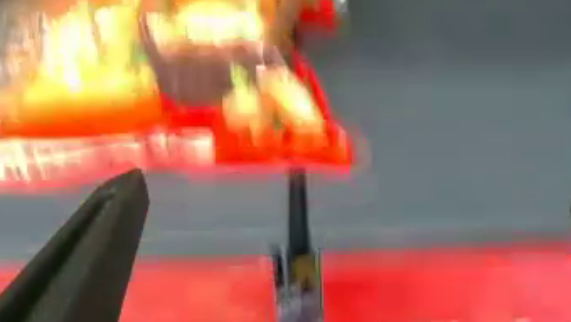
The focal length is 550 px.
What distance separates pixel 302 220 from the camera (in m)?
0.306

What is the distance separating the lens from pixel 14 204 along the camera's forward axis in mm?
331

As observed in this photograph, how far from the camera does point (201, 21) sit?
0.319 m

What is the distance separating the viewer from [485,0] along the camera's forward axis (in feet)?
1.409

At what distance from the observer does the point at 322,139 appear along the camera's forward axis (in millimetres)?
323

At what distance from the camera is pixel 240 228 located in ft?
1.006

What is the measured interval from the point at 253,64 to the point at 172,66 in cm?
4.6

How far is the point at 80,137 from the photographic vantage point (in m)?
0.343

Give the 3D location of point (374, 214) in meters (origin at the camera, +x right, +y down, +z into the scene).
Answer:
(0.049, 0.030, 0.296)

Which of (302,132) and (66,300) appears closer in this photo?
(66,300)

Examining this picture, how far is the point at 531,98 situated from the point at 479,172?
0.250ft

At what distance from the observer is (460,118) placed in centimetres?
34.1

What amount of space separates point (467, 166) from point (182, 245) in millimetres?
167

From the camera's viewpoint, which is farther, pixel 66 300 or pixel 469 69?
pixel 469 69

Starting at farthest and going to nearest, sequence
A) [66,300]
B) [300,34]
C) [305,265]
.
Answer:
[300,34] > [305,265] > [66,300]

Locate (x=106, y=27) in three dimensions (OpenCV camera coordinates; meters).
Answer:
(-0.105, -0.078, 0.341)

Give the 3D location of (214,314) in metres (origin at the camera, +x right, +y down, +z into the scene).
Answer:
(-0.040, 0.087, 0.307)

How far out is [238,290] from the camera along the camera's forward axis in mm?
299

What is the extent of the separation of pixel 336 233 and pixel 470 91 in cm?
14.1

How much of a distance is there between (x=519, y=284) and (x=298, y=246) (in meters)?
0.122

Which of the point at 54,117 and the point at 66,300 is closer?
the point at 66,300

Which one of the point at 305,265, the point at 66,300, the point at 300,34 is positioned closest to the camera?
the point at 66,300

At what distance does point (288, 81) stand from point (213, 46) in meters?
0.045
